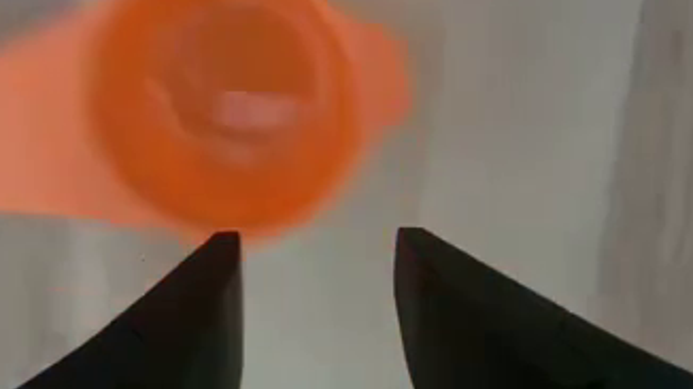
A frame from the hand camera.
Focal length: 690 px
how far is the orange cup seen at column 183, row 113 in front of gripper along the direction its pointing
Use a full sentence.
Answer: In the pointing direction, the distance still to close between the jaws and the orange cup seen at column 183, row 113 is 5.8 cm.
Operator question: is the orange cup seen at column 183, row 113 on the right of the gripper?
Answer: no
